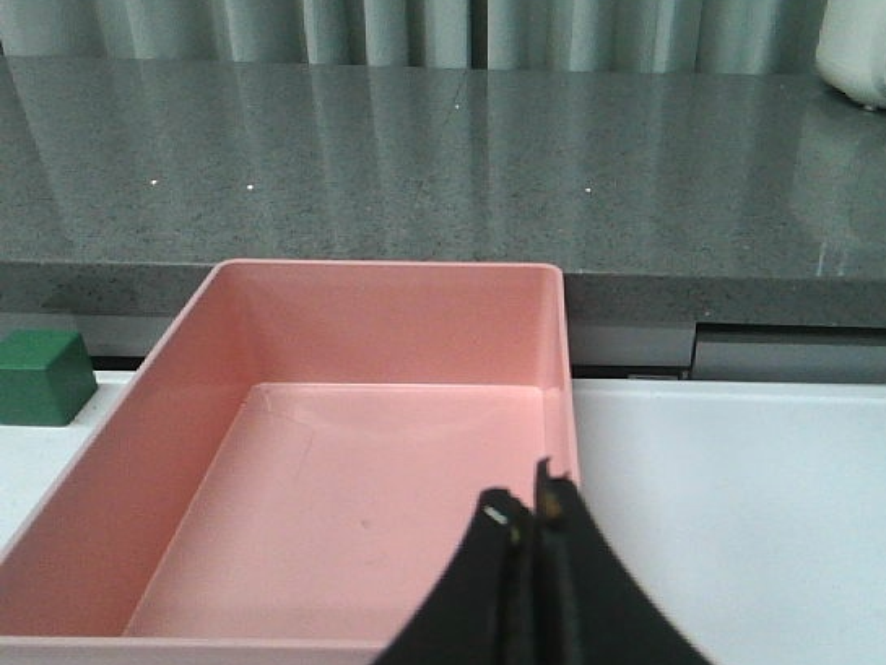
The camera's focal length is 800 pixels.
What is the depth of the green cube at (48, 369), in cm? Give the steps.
Actual size ≈ 6.7 cm
Edges: (48, 330), (48, 425)
Apparent size = 425 - 330 = 95 px
Distance from the camera = focal length × actual size / apparent size = 800 × 6.7 / 95 = 56.4 cm
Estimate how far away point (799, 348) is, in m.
0.615
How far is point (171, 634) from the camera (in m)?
0.412
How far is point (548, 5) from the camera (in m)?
1.123
